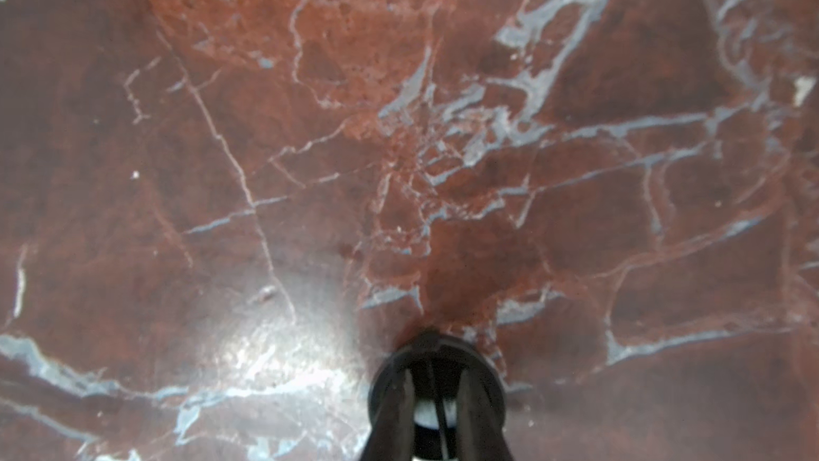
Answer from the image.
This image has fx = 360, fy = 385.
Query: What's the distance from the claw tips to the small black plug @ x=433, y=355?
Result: 9 millimetres
